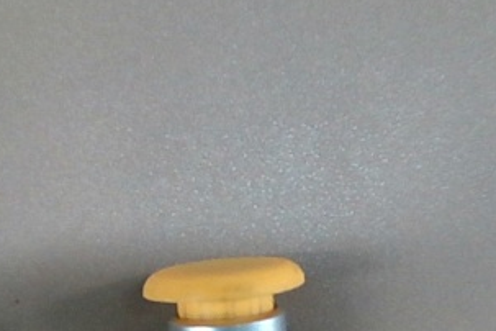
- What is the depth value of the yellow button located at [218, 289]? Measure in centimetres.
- Estimated at 15.0 centimetres.
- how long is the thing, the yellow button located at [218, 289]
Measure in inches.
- It measures roughly 1.4 inches.
